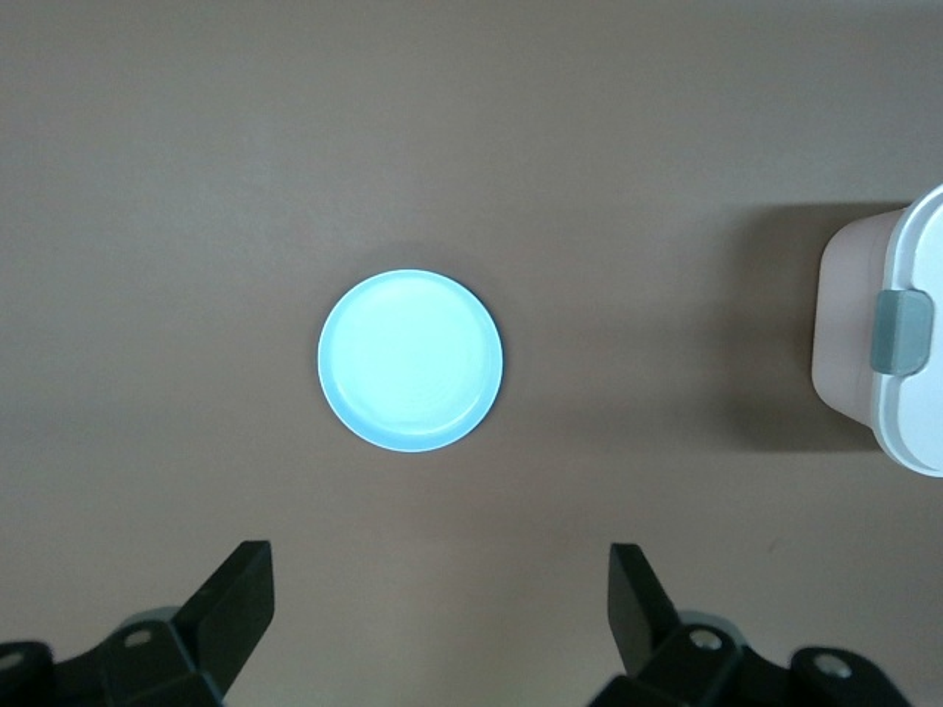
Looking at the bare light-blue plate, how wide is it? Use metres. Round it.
Roughly 0.19 m.
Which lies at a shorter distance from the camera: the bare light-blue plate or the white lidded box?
The white lidded box.
